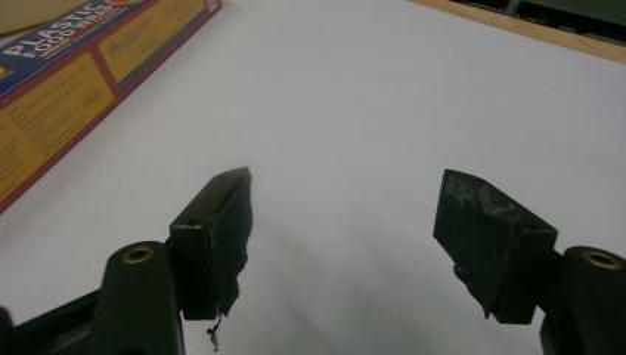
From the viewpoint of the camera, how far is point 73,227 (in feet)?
0.616

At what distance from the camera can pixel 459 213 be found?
0.291ft

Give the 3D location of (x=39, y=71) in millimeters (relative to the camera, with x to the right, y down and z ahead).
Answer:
(-168, -65, 196)

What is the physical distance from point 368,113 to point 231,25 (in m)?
0.208

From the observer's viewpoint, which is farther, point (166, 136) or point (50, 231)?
point (166, 136)

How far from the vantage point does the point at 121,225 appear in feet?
0.619

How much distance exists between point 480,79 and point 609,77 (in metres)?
0.126

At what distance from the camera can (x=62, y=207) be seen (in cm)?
19.6

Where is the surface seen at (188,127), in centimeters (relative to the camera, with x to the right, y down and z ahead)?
(-9.5, -3.8, 24.6)

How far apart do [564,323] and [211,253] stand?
0.238ft

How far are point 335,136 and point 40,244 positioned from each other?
19.5cm

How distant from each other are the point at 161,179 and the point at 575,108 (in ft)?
1.102

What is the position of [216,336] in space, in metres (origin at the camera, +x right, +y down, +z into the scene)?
(-0.045, 0.074, 0.148)

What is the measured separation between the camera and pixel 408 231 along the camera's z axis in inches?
7.48

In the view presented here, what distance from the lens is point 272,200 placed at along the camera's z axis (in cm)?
20.3

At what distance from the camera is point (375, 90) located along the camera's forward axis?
28.3 centimetres

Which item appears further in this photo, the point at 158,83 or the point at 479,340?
the point at 158,83

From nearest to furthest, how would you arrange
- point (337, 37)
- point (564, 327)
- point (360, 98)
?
point (564, 327) → point (360, 98) → point (337, 37)

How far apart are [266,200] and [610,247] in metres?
0.204

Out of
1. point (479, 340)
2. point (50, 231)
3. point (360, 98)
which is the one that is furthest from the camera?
point (360, 98)

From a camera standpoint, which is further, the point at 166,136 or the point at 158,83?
the point at 158,83

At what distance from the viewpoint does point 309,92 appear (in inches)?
11.04

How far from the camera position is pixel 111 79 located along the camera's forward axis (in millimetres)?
248
